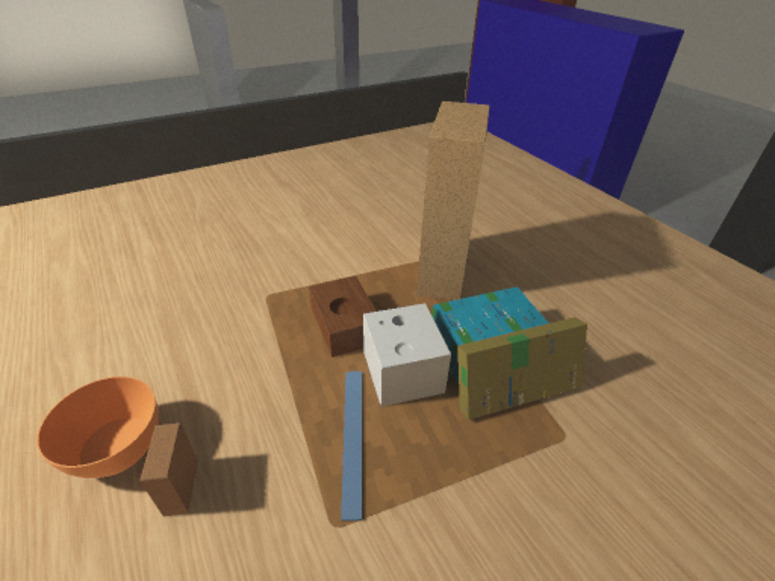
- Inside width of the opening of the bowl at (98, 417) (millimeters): 104
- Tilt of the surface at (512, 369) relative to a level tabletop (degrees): 70
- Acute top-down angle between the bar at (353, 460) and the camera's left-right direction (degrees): 87
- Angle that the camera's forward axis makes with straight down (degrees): 50
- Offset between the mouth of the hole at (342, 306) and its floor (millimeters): 10
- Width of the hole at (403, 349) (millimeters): 21
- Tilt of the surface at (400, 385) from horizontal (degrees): 90
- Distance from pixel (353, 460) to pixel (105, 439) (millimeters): 273
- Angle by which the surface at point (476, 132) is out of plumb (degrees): 90
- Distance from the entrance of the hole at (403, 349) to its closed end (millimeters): 4
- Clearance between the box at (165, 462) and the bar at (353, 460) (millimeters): 149
